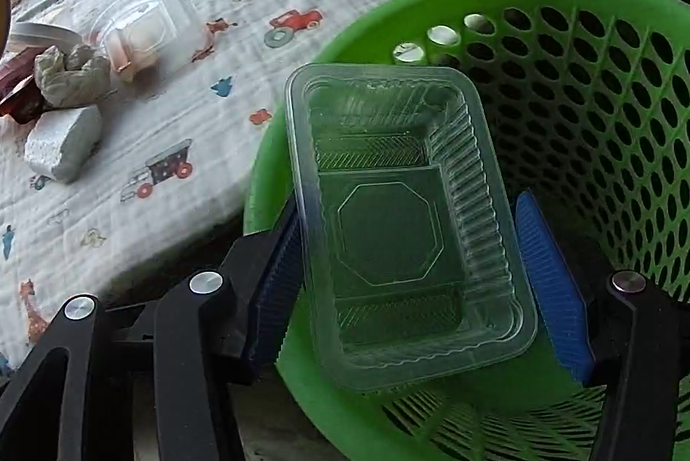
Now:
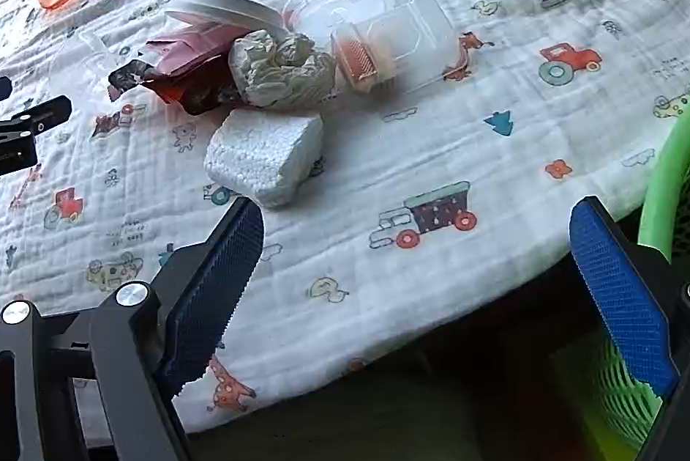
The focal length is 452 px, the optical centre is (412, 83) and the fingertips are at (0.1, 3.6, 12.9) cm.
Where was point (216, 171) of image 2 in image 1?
[31, 162]
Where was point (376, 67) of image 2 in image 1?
[130, 59]
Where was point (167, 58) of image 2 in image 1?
[2, 83]
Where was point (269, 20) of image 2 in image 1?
[66, 39]
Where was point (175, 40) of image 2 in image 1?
[3, 66]
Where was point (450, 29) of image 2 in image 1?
[203, 19]
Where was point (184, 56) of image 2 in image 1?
[9, 77]
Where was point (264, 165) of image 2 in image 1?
[53, 148]
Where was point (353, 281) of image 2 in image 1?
[108, 229]
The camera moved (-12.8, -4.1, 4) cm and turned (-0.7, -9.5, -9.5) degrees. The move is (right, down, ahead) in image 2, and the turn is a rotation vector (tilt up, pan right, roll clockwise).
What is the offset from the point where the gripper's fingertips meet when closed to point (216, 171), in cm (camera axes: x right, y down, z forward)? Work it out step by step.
In image 1: (31, 162)
Lens distortion: too large to triangulate
Depth ~ 24.4 cm
Right of the camera ~ -11.5 cm
Down from the camera ~ 5.2 cm
From the fingertips = (right, down, depth) - fingertips = (-11.5, 5.2, 24.4) - (0.1, 3.6, 12.9) = (-11.6, 1.6, 11.5) cm
Between the fingers? no
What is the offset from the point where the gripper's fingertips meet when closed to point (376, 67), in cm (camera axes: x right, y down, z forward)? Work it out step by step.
In image 1: (130, 59)
Lens distortion: too large to triangulate
Depth ~ 27.5 cm
Right of the camera = (x - centre x) * depth / focal length = (376 - 412) * 27.5 / 452 = -2.2 cm
Down from the camera = (y - centre y) * depth / focal length = (67 - 83) * 27.5 / 452 = -1.0 cm
From the fingertips = (right, down, depth) - fingertips = (-2.2, -1.0, 27.5) - (0.1, 3.6, 12.9) = (-2.3, -4.6, 14.6) cm
Between the fingers? no
